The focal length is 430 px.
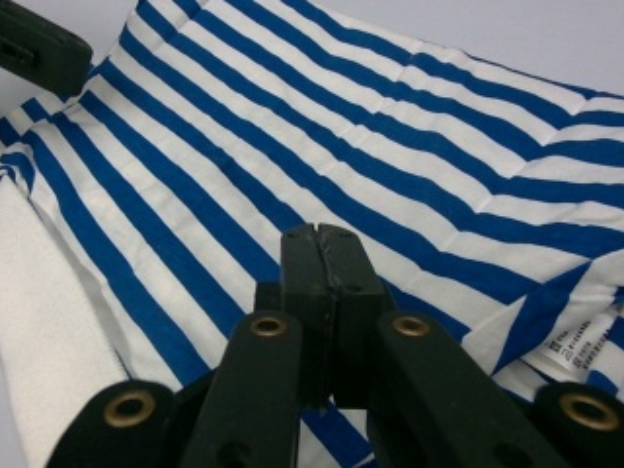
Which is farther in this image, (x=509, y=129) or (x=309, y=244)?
(x=509, y=129)

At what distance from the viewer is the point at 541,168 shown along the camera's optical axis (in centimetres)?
15.6

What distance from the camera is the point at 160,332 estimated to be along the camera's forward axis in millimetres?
131

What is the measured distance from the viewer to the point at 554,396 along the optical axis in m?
0.059

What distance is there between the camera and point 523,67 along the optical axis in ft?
0.653

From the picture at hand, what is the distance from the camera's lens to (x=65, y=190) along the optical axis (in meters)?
0.174

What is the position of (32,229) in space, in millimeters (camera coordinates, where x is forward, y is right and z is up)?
(154, -107, 2)

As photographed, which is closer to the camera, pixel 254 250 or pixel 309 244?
pixel 309 244

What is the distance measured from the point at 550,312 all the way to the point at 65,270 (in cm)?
15.2

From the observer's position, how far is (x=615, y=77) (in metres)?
0.190

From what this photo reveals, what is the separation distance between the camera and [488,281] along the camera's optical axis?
0.410 ft

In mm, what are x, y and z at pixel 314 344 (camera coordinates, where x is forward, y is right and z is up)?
(78, 0, -20)

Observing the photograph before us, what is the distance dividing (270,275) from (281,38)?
0.454ft

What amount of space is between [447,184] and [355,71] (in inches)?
3.04

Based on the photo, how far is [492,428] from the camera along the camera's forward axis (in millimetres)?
51

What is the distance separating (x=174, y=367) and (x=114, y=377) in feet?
0.048

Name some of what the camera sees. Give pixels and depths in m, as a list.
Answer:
- small printed label [578, 344]: 0.125 m

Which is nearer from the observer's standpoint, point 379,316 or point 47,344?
point 379,316
